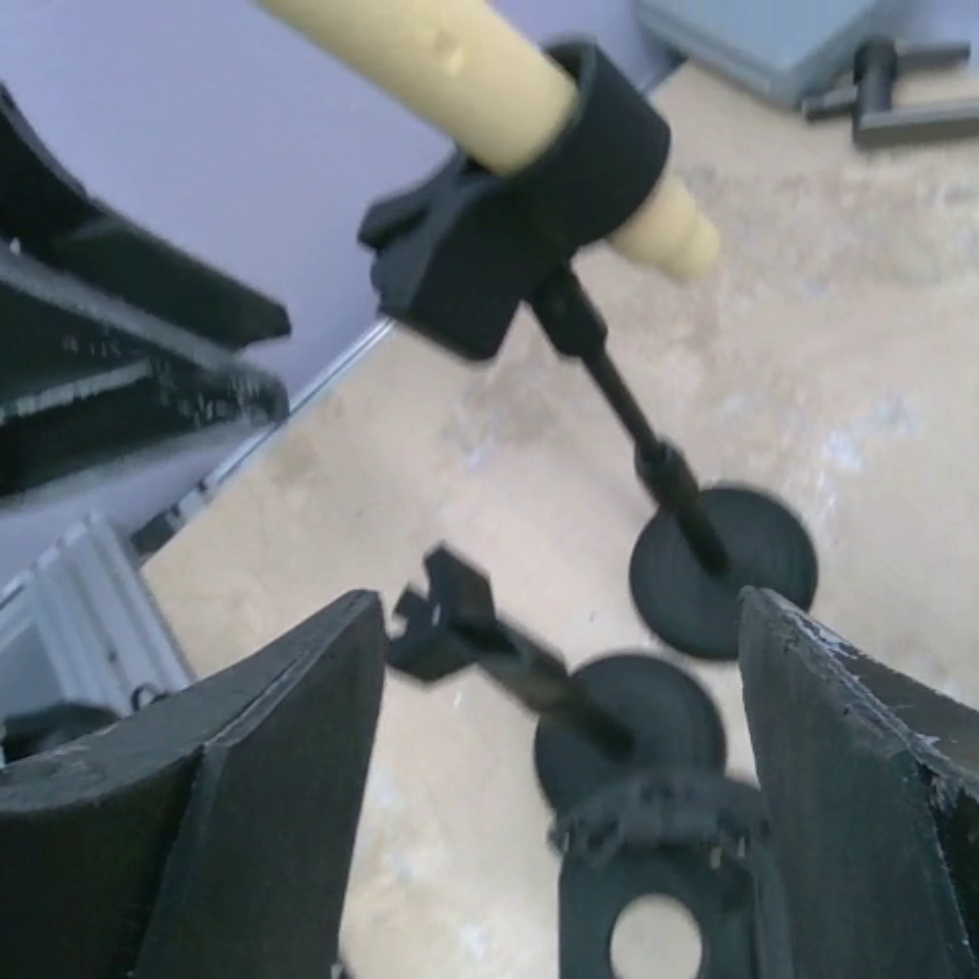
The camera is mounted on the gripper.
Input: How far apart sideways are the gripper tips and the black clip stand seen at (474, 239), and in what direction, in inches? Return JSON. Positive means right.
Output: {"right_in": -1.0}
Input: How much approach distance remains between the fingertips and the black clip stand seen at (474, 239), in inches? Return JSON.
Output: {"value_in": 6.0}
